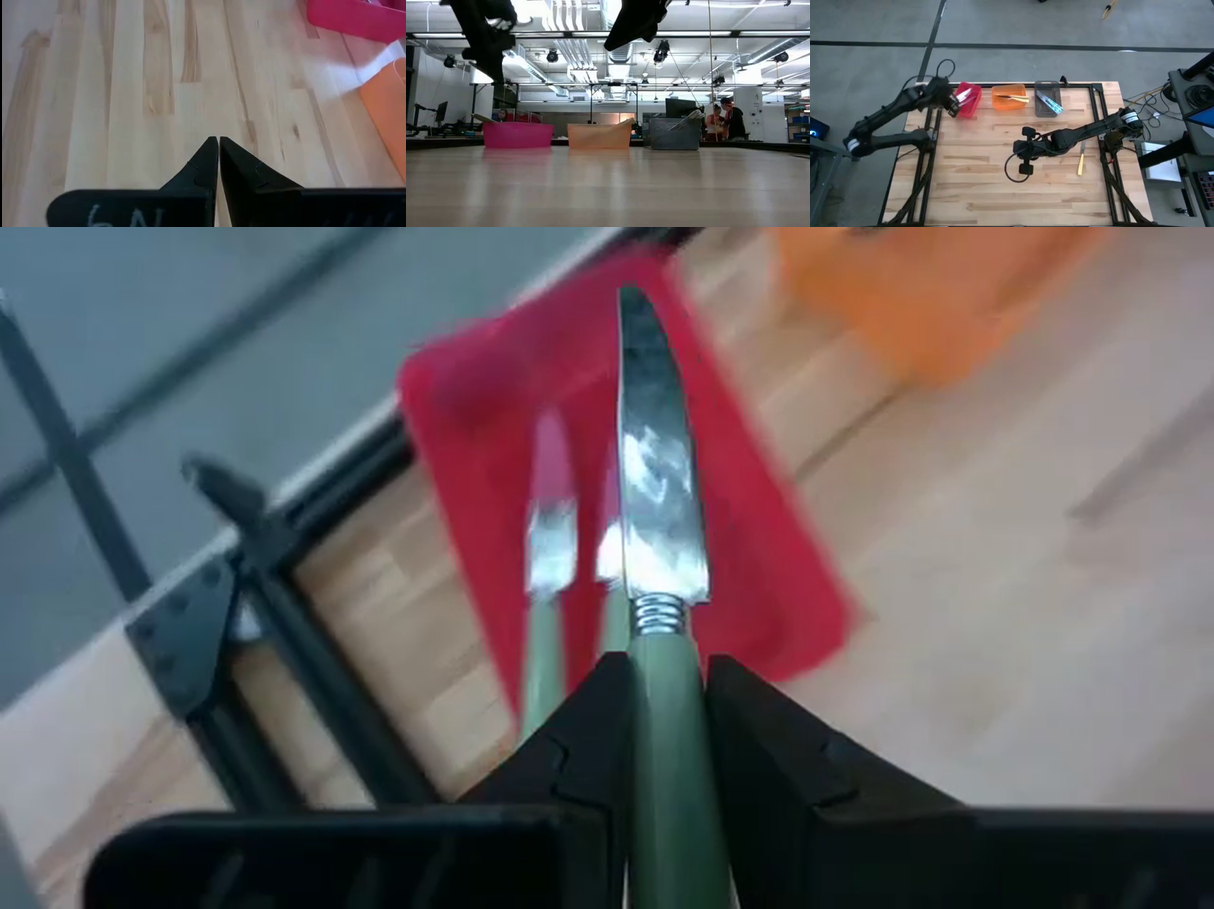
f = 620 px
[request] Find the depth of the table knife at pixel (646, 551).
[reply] 4.6 inches
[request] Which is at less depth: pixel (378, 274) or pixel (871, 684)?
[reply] pixel (871, 684)
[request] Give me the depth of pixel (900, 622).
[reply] 10.6 inches
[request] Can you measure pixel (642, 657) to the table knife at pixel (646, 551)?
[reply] 0.9 inches
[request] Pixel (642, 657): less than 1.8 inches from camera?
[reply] no
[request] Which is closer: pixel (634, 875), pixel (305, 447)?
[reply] pixel (634, 875)
